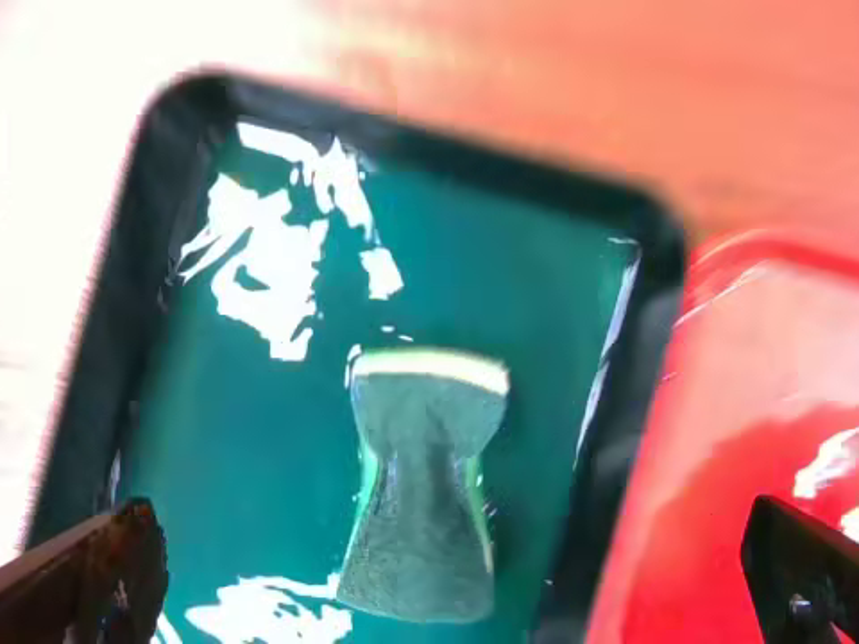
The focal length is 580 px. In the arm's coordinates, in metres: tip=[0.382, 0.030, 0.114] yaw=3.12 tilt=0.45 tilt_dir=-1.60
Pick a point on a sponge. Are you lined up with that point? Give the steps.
Sponge: pixel (428, 392)
Spot straight below the gripper: (452, 420)
Gap right in the image ≈ -0.008 m
Gap up in the image ≈ 0.010 m
Image right, in the arm's axes = (cos(yaw), sin(yaw)) = (cos(3.12), sin(3.12)) = (-1.000, 0.022)
Image up, in the arm's axes = (-sin(yaw), cos(yaw)) = (-0.022, -1.000)
Move = gap right · image right + gap up · image up = -0.008 · (-1.000, 0.022) + 0.010 · (-0.022, -1.000) = (0.008, -0.010) m
New position = tip + move = (0.382, 0.030) + (0.008, -0.010) = (0.390, 0.020) m
Length of the move = √(0.008² + (-0.010)²) = 0.013 m
Lined up (within 0.02 m)? 0.013 < 0.02, so yes
